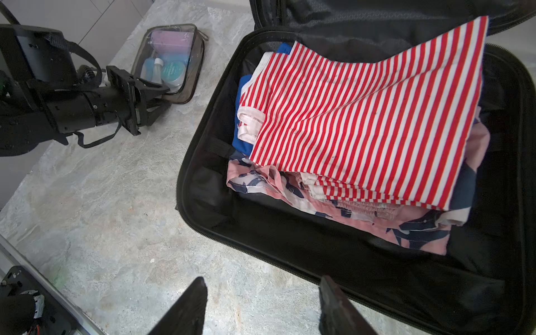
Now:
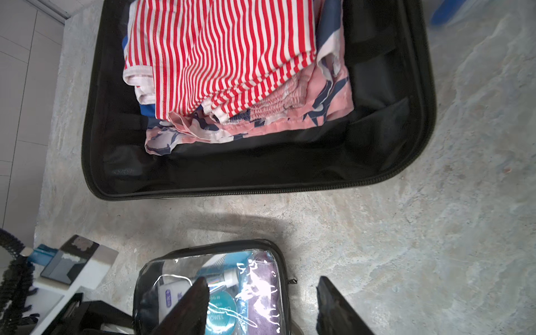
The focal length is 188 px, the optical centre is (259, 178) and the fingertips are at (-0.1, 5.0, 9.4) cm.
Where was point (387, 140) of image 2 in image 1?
[473, 302]
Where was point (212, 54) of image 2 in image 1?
[329, 139]
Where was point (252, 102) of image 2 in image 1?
[354, 199]
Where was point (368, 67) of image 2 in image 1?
[469, 234]
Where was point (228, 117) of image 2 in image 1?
[324, 198]
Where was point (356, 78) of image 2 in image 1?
[453, 233]
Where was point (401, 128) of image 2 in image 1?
[490, 301]
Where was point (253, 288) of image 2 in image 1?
out of view
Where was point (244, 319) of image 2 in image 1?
out of view
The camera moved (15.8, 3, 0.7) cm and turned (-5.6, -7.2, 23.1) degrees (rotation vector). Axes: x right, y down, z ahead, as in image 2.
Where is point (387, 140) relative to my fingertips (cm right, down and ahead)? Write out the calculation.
Same point in image 1: (473, 302)
Lens distortion: small
Corrected for the turn = (473, 302) rotated by (5.6, 7.2, -23.1) degrees = (561, 188)
Shift in x = 561 - 387 = 174 px
Pixels from centre = 561 - 259 = 302 px
Depth = (focal length * move right - pixels from centre * move ahead) / shift = (188 * 15.8 - 302 * 0.7) / 174 = (2970.4 - 211.4) / 174 = 2759 / 174 = 15.9 cm
Right of the camera ~ 10.9 cm
Down from the camera ~ -3.0 cm
Offset = (right, down, depth) - fingertips = (10.9, -3.0, 15.9) - (-0.1, 5.0, 9.4) = (11.0, -8.0, 6.5) cm
Would the fingertips close on that exact spot? no
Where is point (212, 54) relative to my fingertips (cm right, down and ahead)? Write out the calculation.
Same point in image 1: (329, 139)
Lens distortion: small
Corrected for the turn = (329, 139) rotated by (5.6, 7.2, -23.1) degrees = (332, 86)
Shift in x = 332 - 212 = 120 px
Pixels from centre = 332 - 259 = 73 px
Depth = (focal length * move right - pixels from centre * move ahead) / shift = (188 * 15.8 - 73 * 0.7) / 120 = (2970.4 - 51.1) / 120 = 2919.3 / 120 = 24.3 cm
Right of the camera ~ -6.0 cm
Down from the camera ~ -15.0 cm
Offset = (right, down, depth) - fingertips = (-6.0, -15.0, 24.3) - (-0.1, 5.0, 9.4) = (-5.9, -20.0, 14.9) cm
Would the fingertips close on that exact spot? no
